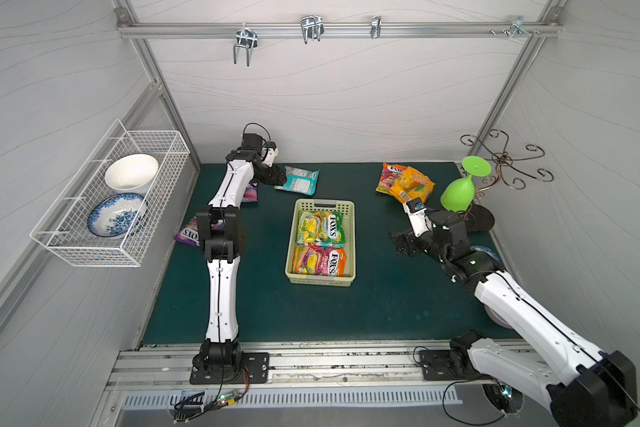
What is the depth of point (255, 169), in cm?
79.6
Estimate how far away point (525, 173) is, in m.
0.77
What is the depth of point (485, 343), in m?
0.64
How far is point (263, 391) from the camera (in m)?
0.72
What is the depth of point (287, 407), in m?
0.70
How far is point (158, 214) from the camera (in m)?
0.67
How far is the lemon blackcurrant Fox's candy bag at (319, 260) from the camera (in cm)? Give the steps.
Physical span: about 9.2 cm
Opposite edges: (318, 274), (320, 246)
Span in pixels = sqrt((320 - 318)^2 + (274 - 246)^2) = 28 px
Focal length: about 280 px
Depth = focal length * physical span / span in pixels = 280 * 9.2 / 28 = 92.0 cm
